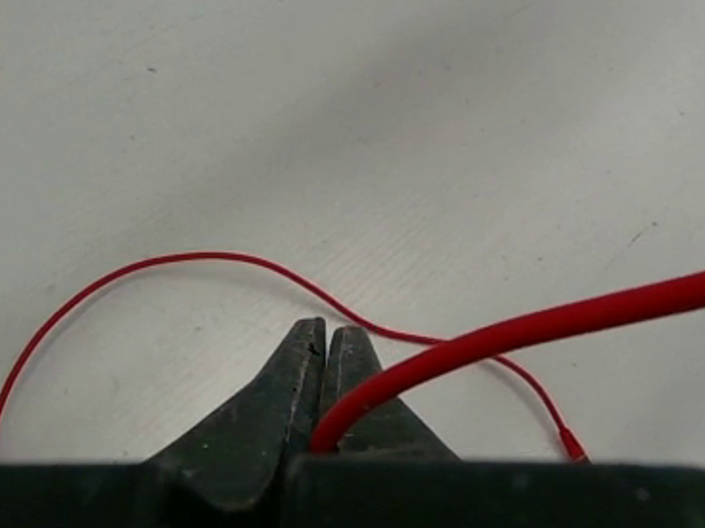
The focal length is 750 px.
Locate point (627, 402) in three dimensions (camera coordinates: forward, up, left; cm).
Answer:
(34.0, -6.3, -12.5)

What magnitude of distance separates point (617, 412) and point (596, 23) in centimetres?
21.8

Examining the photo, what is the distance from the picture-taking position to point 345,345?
0.129 meters

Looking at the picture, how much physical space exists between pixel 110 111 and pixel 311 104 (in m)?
0.094

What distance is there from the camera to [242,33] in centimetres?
37.5

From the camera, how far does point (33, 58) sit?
1.146 ft

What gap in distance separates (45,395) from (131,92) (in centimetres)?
14.4

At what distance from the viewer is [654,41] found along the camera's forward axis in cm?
42.1

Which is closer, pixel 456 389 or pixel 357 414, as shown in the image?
pixel 357 414

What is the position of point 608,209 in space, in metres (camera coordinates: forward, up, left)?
(0.375, 0.027, -0.128)

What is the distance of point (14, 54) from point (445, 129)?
208mm

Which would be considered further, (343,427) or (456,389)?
(456,389)

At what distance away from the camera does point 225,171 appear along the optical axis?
0.346m

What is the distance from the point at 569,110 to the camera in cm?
39.3

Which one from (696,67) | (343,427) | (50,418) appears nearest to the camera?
(343,427)

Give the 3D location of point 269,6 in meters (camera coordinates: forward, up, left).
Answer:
(0.383, 0.132, 0.043)

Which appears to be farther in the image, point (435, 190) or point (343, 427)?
point (435, 190)

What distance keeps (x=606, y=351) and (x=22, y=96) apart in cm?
29.2

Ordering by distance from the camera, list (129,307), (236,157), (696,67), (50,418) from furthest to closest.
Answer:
(696,67) > (236,157) > (129,307) > (50,418)

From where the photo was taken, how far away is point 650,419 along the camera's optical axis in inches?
13.35

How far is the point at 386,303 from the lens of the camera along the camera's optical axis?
0.337 metres

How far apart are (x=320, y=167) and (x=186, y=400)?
124mm

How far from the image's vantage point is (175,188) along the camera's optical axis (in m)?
0.339
